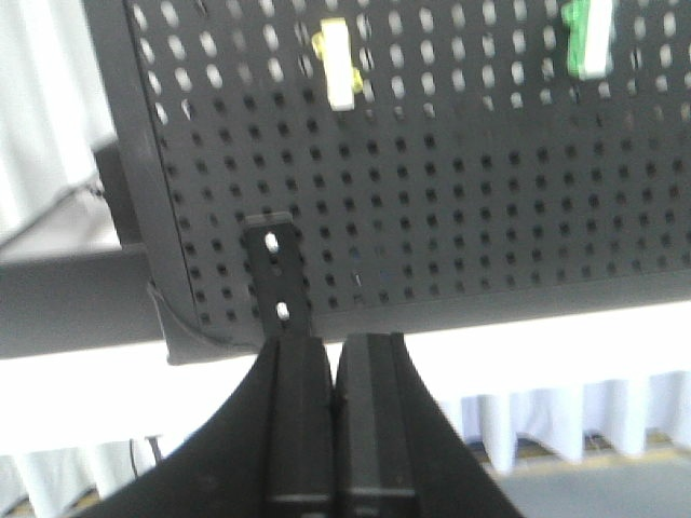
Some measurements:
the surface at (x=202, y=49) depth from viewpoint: 0.271 metres.
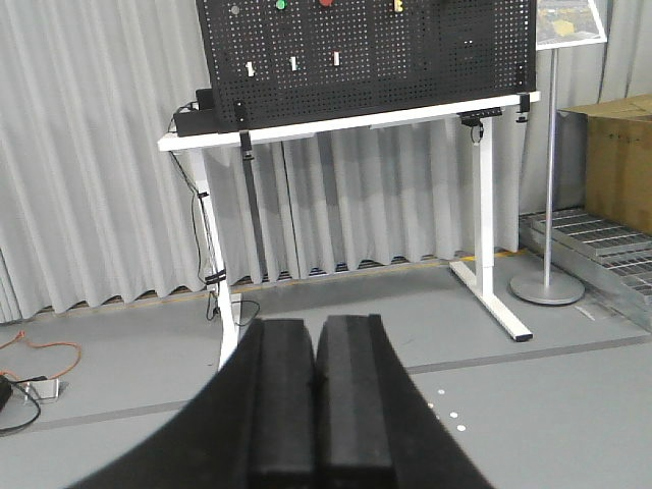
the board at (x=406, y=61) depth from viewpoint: 1.498 metres.
